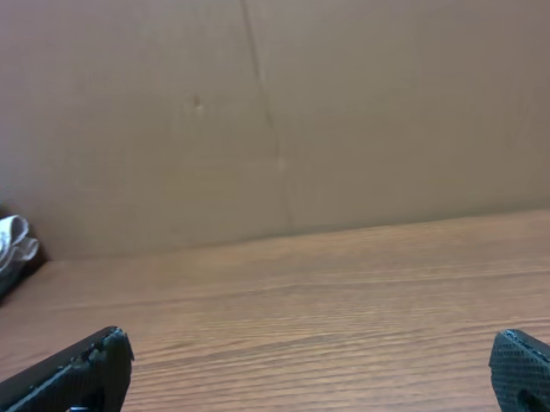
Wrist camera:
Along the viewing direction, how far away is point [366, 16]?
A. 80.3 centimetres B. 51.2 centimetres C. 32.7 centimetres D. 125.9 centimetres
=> B. 51.2 centimetres
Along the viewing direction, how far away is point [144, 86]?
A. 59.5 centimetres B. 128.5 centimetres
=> A. 59.5 centimetres
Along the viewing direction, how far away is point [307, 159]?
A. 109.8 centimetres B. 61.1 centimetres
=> B. 61.1 centimetres
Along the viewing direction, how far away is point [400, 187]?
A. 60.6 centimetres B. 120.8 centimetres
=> A. 60.6 centimetres
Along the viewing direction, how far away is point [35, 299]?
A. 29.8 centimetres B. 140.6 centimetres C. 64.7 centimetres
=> C. 64.7 centimetres
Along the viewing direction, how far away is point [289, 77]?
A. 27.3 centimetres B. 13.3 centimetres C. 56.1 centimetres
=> C. 56.1 centimetres
